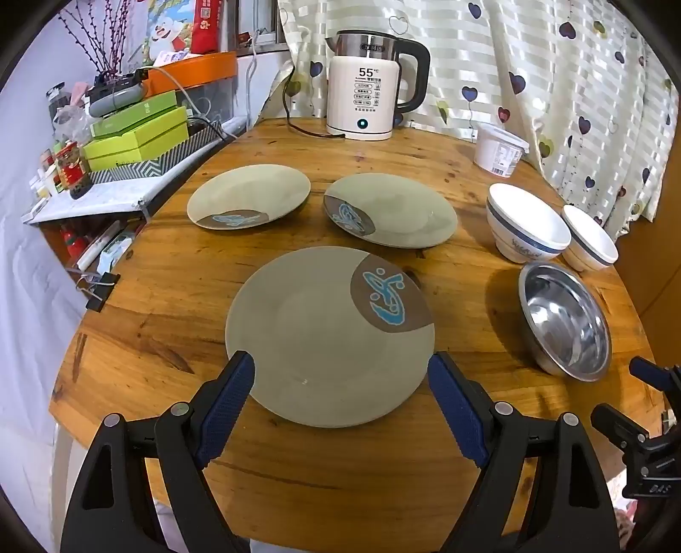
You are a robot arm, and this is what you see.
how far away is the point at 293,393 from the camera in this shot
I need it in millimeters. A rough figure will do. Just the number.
153
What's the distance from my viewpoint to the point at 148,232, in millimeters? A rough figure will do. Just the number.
263
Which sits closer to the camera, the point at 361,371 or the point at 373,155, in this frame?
point at 361,371
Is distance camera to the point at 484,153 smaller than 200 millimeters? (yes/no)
No.
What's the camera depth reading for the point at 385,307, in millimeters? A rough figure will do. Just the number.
200
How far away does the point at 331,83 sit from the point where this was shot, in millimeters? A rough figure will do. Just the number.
406
